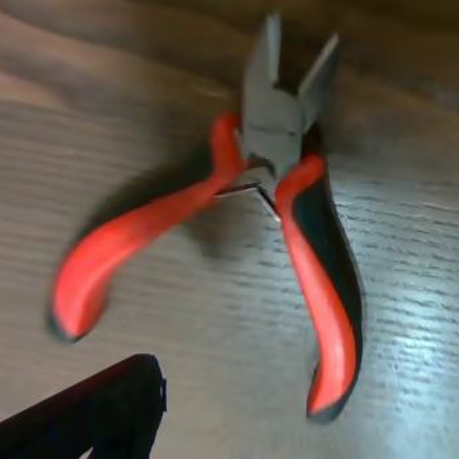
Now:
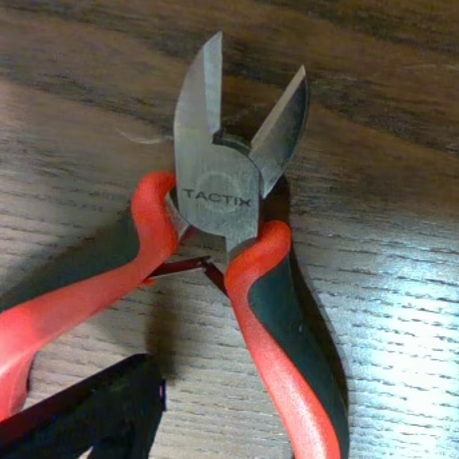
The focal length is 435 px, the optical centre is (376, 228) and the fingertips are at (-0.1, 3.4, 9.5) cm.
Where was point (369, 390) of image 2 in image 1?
[379, 305]
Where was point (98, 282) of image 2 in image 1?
[178, 201]
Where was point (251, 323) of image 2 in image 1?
[292, 231]
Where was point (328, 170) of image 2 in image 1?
[350, 116]
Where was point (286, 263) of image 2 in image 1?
[319, 185]
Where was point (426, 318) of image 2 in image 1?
[423, 238]
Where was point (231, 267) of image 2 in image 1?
[279, 183]
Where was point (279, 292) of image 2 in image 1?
[313, 208]
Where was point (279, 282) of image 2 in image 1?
[314, 200]
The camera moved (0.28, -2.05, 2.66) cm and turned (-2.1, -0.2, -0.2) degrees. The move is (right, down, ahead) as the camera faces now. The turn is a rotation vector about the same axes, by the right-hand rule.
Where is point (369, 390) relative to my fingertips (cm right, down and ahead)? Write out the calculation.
Same point in image 1: (379, 305)
Lens distortion: small
Corrected for the turn = (379, 305) rotated by (2.1, 0.2, 0.2) degrees = (380, 289)
Shift in y = 289 - 390 = -101 px
Pixels from centre = 289 - 228 = 61 px
Depth = (focal length × move down - pixels from centre × move ahead) / shift = (435 × (-2.05) - 61 × 2.66) / (-101) = (-891.75 - 162.26) / (-101) = -1054.01 / (-101) = 10.4 cm
Right of the camera = (x - centre x) × depth / focal length = (369 - 376) × 10.4 / 435 = -0.2 cm
Down from the camera = (y - centre y) × depth / focal length = (390 - 228) × 10.4 / 435 = 3.9 cm
Offset = (right, down, depth) - fingertips = (-0.2, 3.9, 10.4) - (-0.1, 3.4, 9.5) = (-0.1, 0.5, 0.9) cm
Is that point where the fingertips would close? maybe
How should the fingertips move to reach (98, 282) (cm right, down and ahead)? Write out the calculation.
Same point in image 1: (178, 201)
Lens distortion: small
Corrected for the turn = (178, 201) rotated by (2.1, 0.2, 0.2) degrees = (179, 184)
Shift in y = 184 - 282 = -98 px
Pixels from centre = 184 - 228 = -44 px
Depth = (focal length × move down - pixels from centre × move ahead) / shift = (435 × (-2.05) - (-44) × 2.66) / (-98) = (-891.75 - (-117.04)) / (-98) = -774.71 / (-98) = 7.9 cm
Right of the camera = (x - centre x) × depth / focal length = (98 - 376) × 7.9 / 435 = -5.0 cm
Down from the camera = (y - centre y) × depth / focal length = (282 - 228) × 7.9 / 435 = 1.0 cm
Offset = (right, down, depth) - fingertips = (-5.0, 1.0, 7.9) - (-0.1, 3.4, 9.5) = (-4.9, -2.4, -1.6) cm
Is that point where the fingertips would close? no
